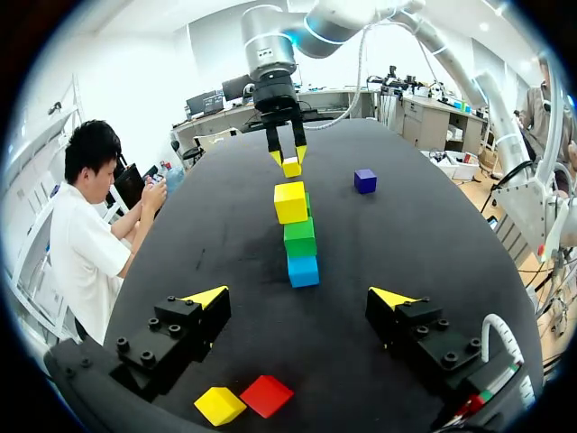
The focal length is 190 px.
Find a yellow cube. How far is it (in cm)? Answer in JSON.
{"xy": [289, 194], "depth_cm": 18.6}
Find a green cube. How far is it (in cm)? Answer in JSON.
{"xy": [299, 241], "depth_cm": 18.5}
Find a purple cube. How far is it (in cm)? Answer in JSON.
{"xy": [365, 179], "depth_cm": 29.7}
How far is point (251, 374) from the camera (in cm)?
13.6
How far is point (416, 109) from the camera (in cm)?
140.9
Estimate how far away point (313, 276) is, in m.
0.194
